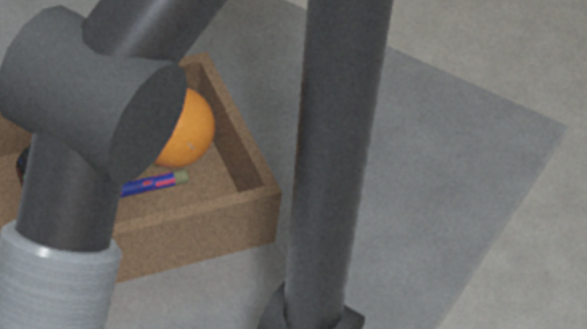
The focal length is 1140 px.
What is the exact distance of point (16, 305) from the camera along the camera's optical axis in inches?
20.13

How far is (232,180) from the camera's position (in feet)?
3.795

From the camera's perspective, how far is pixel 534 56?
2536mm

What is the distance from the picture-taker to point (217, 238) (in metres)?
1.071

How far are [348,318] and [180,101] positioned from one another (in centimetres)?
41.8

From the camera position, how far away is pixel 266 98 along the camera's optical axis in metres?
1.244

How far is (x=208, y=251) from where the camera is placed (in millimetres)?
1081

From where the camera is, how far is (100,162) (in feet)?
1.624

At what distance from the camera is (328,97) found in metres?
0.669

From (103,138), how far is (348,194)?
11.43 inches

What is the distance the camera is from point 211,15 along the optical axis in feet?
1.669

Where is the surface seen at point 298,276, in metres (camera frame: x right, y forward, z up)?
(0.003, 0.837, -0.082)

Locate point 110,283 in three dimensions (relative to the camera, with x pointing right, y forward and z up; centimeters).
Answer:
(-8.5, 52.8, -5.6)

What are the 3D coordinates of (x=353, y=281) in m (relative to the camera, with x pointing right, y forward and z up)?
(0.055, 1.092, -0.111)
